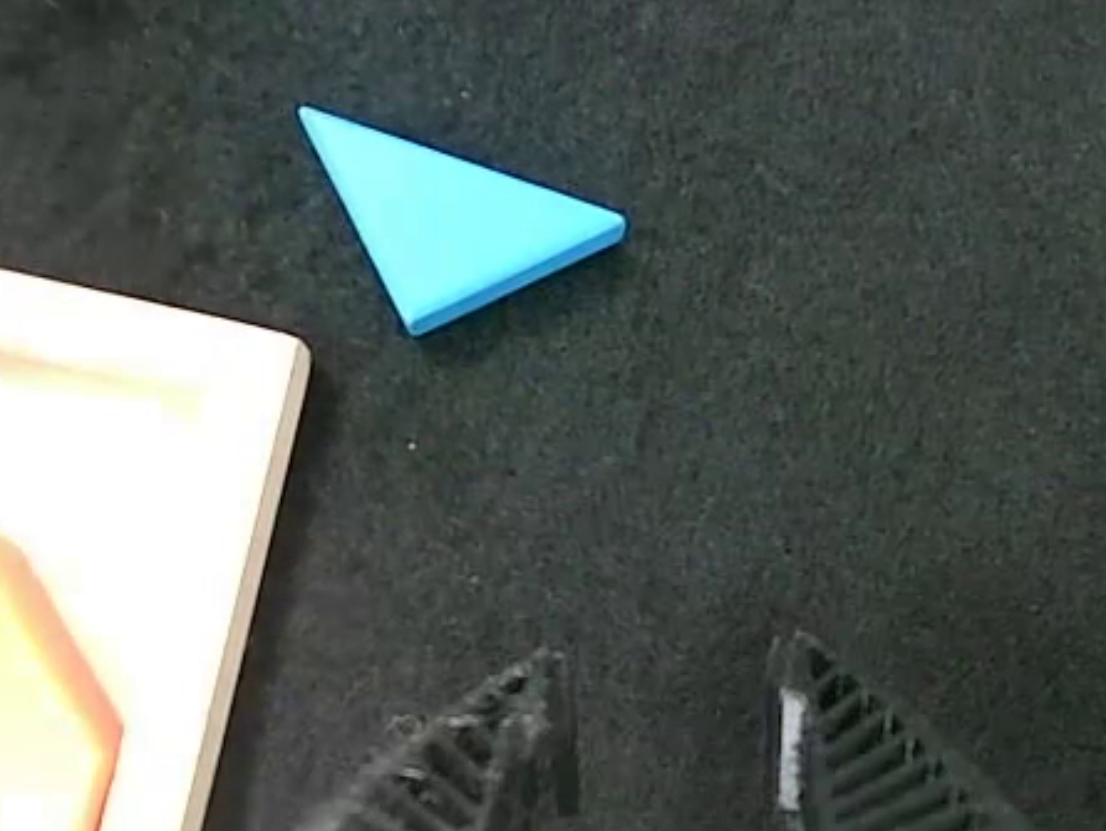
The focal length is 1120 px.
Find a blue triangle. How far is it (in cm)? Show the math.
Pixel: (457, 214)
Opposite edges: (407, 331), (466, 160)
Span in pixels = √((466 − 407)² + (331 − 160)²) = 181 px
Real span ≈ 2.6 cm
Distance from the camera = focal length × real span ÷ span in pixels = 1120 × 2.6 ÷ 181 = 16.1 cm
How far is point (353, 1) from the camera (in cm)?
16.8
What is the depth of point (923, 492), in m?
0.17
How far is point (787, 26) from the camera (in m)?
0.17
